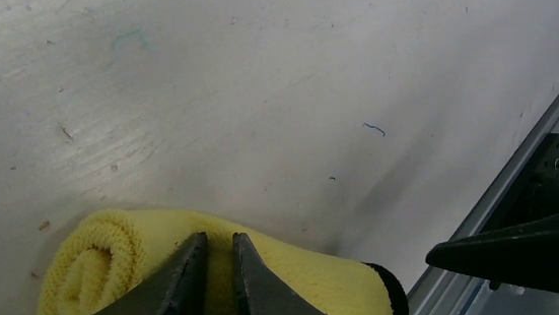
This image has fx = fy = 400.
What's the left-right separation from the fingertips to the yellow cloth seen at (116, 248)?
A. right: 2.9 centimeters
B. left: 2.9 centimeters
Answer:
B
